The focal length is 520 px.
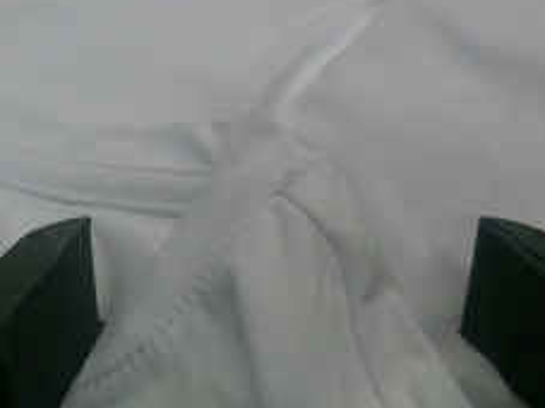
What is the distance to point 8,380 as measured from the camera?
6.0cm

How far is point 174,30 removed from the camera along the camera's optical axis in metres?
0.135

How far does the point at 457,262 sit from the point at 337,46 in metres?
0.062

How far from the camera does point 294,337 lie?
78mm

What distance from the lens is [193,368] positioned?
0.079 metres

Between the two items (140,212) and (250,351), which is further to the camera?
(140,212)

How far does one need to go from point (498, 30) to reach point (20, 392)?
0.407 feet

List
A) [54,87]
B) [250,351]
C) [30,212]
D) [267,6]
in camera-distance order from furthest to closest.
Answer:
[267,6] > [54,87] > [30,212] > [250,351]

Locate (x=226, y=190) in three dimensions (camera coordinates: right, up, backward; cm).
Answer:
(-0.8, 0.2, -9.2)

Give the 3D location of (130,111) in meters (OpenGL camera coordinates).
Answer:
(-0.032, 0.021, -0.115)

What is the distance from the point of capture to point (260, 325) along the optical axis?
0.255 feet

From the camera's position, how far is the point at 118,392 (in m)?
0.079

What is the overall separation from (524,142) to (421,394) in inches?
2.30

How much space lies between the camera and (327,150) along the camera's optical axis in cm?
10.3

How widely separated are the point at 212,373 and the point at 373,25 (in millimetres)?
94

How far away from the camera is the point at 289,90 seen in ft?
0.388

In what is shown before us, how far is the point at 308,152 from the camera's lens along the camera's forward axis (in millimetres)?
98

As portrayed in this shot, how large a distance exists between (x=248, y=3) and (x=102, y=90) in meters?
0.049

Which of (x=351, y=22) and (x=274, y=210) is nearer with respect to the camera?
(x=274, y=210)

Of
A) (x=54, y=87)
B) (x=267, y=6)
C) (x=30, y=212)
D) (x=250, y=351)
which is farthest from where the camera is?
(x=267, y=6)

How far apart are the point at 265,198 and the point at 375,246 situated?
21 mm

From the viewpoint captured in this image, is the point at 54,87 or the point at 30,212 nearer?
the point at 30,212

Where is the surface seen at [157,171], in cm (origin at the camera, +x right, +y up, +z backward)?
(-2.3, 0.6, -10.1)
